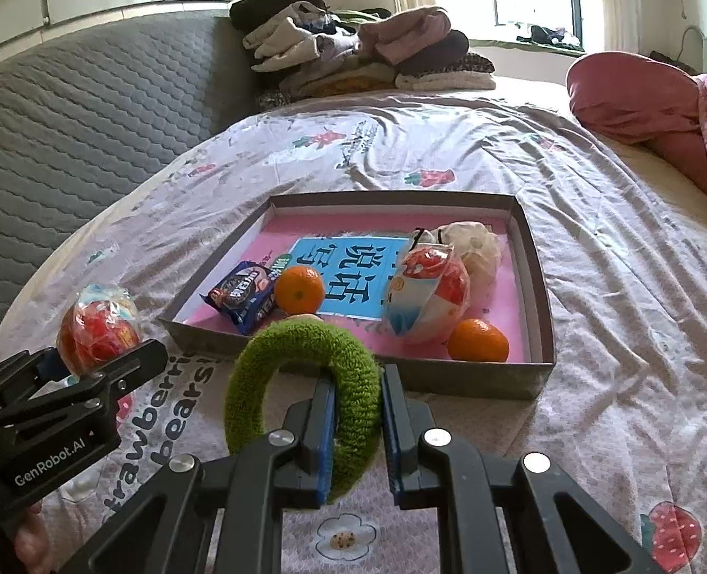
Measured from the camera, the farther of the grey tray near (539, 292) and the point at (241, 75) is the point at (241, 75).
Going straight from the point at (241, 75) to the grey tray near (539, 292) covers 140.2 centimetres.
Comparing the point at (89, 262) with the point at (469, 65), the object at greater depth is the point at (469, 65).
The direct distance between the point at (347, 229) and the point at (469, 65) works out to 108.4 centimetres.
